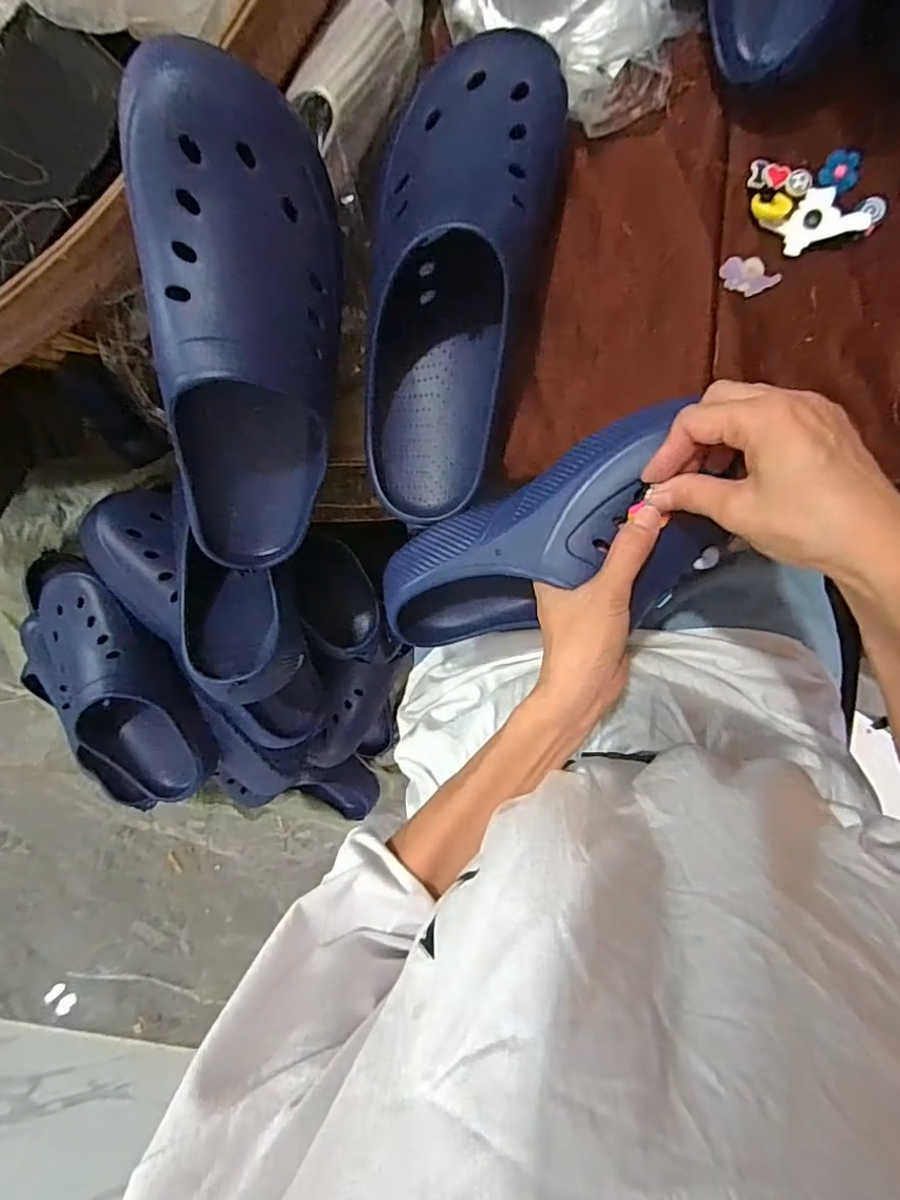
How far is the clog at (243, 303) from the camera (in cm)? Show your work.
Endpoints: (188, 37), (274, 565)
Actual span ≈ 33.7 cm
Span in pixels = √((274 − 188)² + (565 − 37)²) = 535 px
Focal length ≈ 590 px
Depth = focal length × actual span ÷ span in pixels = 590 × 33.7 ÷ 535 = 37.2 cm
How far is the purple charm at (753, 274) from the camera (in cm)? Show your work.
Endpoints: (718, 276), (781, 276)
Actual span ≈ 4.3 cm
Span in pixels = 781 − 718 = 63 px
Depth = focal length × actual span ÷ span in pixels = 590 × 4.3 ÷ 63 = 40.3 cm
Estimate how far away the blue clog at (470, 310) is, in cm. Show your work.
Endpoints: (508, 30), (408, 528)
Actual span ≈ 32.6 cm
Span in pixels = √((508 − 408)² + (528 − 30)²) = 508 px
Depth = focal length × actual span ÷ span in pixels = 590 × 32.6 ÷ 508 = 37.9 cm
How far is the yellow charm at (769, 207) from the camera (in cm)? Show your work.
Endpoints: (749, 207), (794, 207)
Actual span ≈ 3.0 cm
Span in pixels = 794 − 749 = 45 px
Depth = focal length × actual span ÷ span in pixels = 590 × 3.0 ÷ 45 = 39.3 cm
